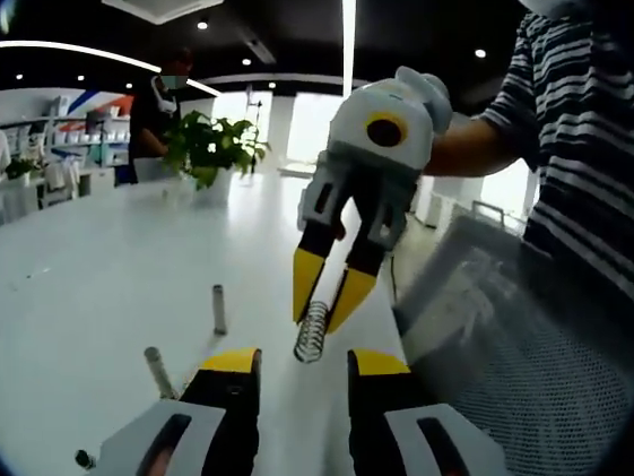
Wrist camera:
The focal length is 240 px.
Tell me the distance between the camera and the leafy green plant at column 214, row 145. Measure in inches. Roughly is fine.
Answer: 28 inches
